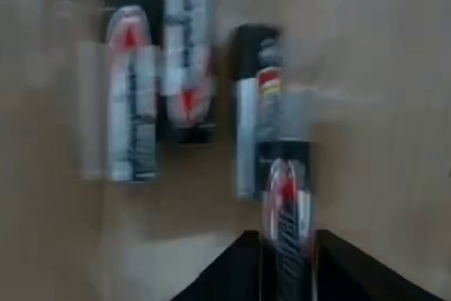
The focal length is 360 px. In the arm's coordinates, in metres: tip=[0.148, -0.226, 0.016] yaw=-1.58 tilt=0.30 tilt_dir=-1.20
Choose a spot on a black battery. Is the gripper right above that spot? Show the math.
Black battery: at (285, 247)
Going straight down, the gripper lands at: (283, 246)
Gap right in the image ≈ -0.004 m
Gap up in the image ≈ 0.006 m
Image right, in the arm's axes = (cos(yaw), sin(yaw)) = (cos(-1.58), sin(-1.58)) = (-0.009, -1.000)
Image up, in the arm's axes = (-sin(yaw), cos(yaw)) = (1.000, -0.009)
Move = gap right · image right + gap up · image up = -0.004 · (-0.009, -1.000) + 0.006 · (1.000, -0.009) = (0.006, 0.004) m
Goal = tip + move = (0.148, -0.226) + (0.006, 0.004) = (0.154, -0.222) m
Distance to move = √(0.006² + 0.004²) = 0.007 m
Lined up (within 0.02 m)? 0.007 < 0.02, so yes
